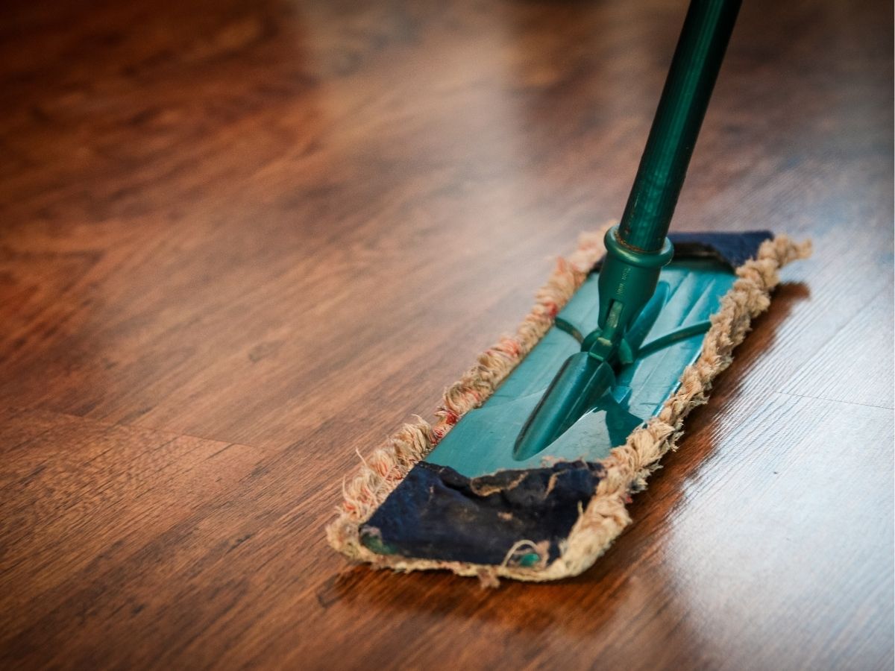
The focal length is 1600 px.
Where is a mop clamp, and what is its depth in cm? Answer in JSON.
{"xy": [623, 294], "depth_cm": 108.9}
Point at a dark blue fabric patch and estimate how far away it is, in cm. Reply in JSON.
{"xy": [480, 511], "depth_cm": 98.8}
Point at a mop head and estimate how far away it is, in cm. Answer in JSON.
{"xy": [556, 489], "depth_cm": 98.6}
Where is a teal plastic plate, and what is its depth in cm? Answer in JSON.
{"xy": [630, 388], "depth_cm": 108.9}
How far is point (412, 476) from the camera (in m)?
1.02
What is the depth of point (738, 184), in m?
1.40
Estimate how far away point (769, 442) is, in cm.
106.3
